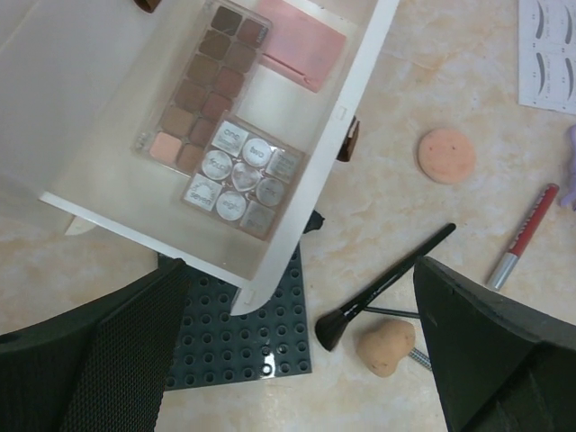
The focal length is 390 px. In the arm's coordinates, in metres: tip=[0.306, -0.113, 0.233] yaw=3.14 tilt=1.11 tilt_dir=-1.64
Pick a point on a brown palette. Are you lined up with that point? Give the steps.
Brown palette: pixel (226, 54)
Going straight down, the gripper lands at: (284, 279)
Error right in the image ~ -0.041 m
Error up in the image ~ 0.166 m
Image right, in the arm's axes = (cos(yaw), sin(yaw)) = (cos(3.14), sin(3.14)) = (-1.000, 0.002)
Image up, in the arm's axes = (-sin(yaw), cos(yaw)) = (-0.002, -1.000)
Move = error right * image right + error up * image up = -0.041 * (-1.000, 0.002) + 0.166 * (-0.002, -1.000) = (0.041, -0.166) m
Goal = tip + move = (0.306, -0.113) + (0.041, -0.166) = (0.347, -0.279) m
Length of the move = sqrt(0.041**2 + (-0.166)**2) = 0.171 m
Lined up (within 0.02 m)? 0.171 >= 0.02, so no
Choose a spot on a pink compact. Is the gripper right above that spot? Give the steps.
Pink compact: pixel (306, 44)
Going straight down, the gripper lands at: (284, 279)
Error right in the image ~ 0.020 m
Error up in the image ~ 0.184 m
Image right, in the arm's axes = (cos(yaw), sin(yaw)) = (cos(3.14), sin(3.14)) = (-1.000, 0.002)
Image up, in the arm's axes = (-sin(yaw), cos(yaw)) = (-0.002, -1.000)
Move = error right * image right + error up * image up = 0.020 * (-1.000, 0.002) + 0.184 * (-0.002, -1.000) = (-0.020, -0.184) m
Goal = tip + move = (0.306, -0.113) + (-0.020, -0.184) = (0.286, -0.297) m
Length of the move = sqrt((-0.020)**2 + (-0.184)**2) = 0.185 m
Lined up (within 0.02 m)? 0.185 >= 0.02, so no
